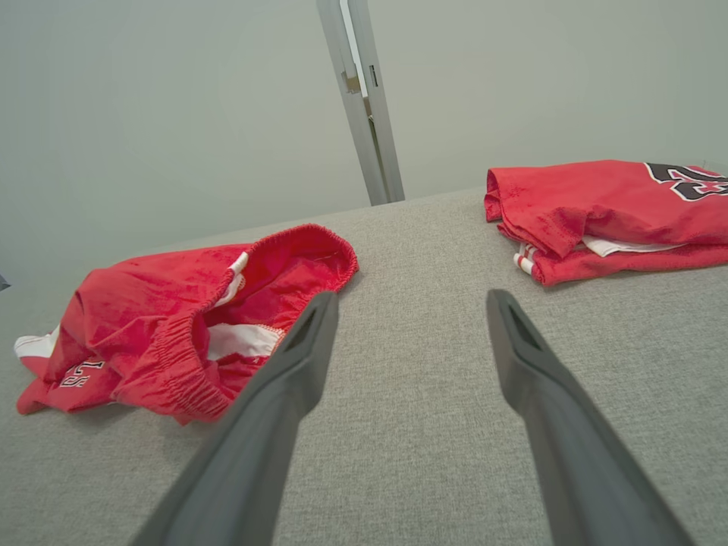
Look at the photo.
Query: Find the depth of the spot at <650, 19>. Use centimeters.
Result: 57.6 cm or so.
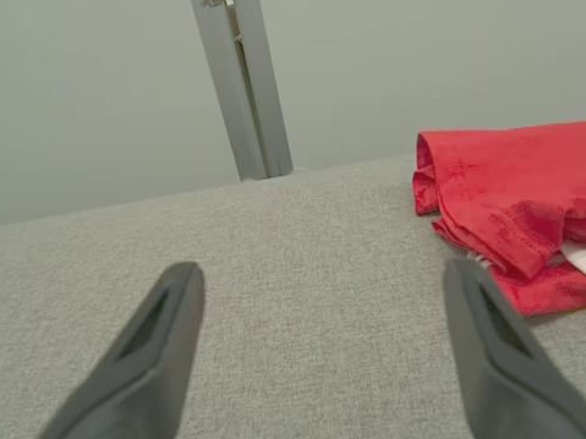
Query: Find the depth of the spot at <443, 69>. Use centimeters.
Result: 76.1 cm or so.
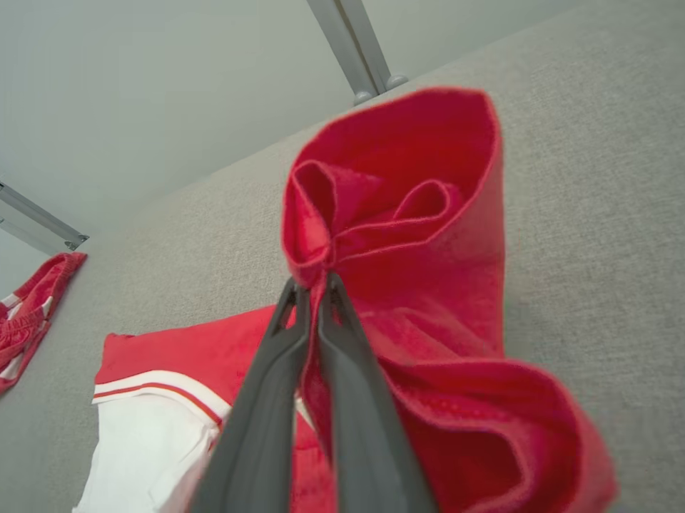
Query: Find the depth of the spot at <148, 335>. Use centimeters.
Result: 29.4 cm or so.
